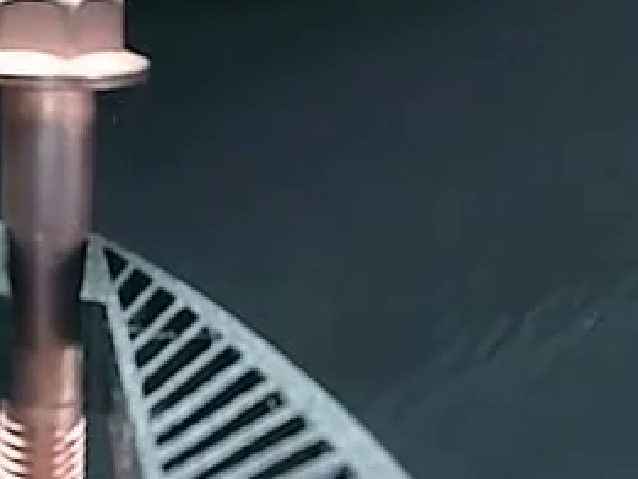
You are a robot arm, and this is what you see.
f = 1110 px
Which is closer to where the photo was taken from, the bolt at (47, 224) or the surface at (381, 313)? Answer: bolt at (47, 224)
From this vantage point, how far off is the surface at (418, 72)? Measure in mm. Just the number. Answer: 518
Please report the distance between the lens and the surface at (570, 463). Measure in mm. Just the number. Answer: 410
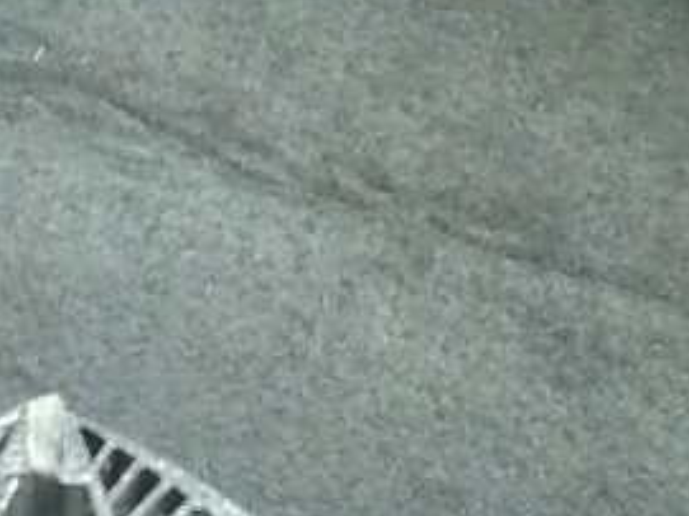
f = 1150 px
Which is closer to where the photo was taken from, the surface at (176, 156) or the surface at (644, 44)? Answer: surface at (176, 156)
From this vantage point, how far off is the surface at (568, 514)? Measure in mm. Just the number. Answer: 185
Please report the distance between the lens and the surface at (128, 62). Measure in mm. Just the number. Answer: 190
